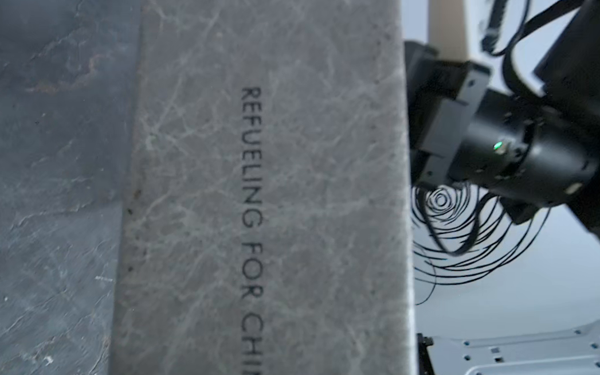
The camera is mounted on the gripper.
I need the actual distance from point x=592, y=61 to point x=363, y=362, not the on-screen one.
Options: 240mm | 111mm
240mm

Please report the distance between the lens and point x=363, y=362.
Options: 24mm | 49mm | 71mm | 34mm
71mm

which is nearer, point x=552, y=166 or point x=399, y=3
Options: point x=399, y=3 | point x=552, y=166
point x=399, y=3

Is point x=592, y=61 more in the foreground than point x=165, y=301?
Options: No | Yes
No

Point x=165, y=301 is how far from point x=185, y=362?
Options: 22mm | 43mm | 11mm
11mm

